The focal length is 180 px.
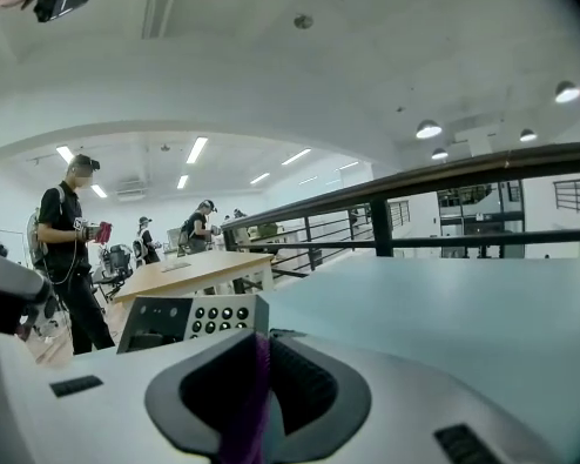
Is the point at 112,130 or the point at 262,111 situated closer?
the point at 112,130

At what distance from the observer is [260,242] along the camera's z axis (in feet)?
6.96

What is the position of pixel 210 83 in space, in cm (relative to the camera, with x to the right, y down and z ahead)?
(-83.4, -170.7, 155.2)

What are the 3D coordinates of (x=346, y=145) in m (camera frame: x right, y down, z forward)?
(1.127, -1.666, 3.235)

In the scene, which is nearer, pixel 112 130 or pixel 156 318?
pixel 156 318

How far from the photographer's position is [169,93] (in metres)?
1.28

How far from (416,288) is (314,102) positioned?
318.2 centimetres

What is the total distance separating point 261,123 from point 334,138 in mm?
1516

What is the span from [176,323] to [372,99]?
4.05 m

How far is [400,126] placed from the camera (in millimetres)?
3618

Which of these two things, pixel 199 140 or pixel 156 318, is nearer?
pixel 156 318

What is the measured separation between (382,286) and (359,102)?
384.8cm

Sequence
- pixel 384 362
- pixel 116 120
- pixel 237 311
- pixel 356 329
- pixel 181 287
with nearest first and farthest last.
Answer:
pixel 384 362 → pixel 237 311 → pixel 356 329 → pixel 181 287 → pixel 116 120

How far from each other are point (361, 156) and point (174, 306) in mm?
4377

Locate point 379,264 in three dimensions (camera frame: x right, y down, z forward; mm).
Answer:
(264, 94, 497)

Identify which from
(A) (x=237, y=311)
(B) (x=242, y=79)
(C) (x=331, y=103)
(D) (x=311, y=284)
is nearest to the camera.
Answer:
(A) (x=237, y=311)

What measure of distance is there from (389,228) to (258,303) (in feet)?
2.08

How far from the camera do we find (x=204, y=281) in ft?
2.38

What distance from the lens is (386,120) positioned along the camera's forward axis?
340.7 centimetres

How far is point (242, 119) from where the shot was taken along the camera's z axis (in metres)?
1.86

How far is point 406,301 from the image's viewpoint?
0.888ft

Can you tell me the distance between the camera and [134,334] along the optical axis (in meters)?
0.12

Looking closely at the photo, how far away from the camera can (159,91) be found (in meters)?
1.20
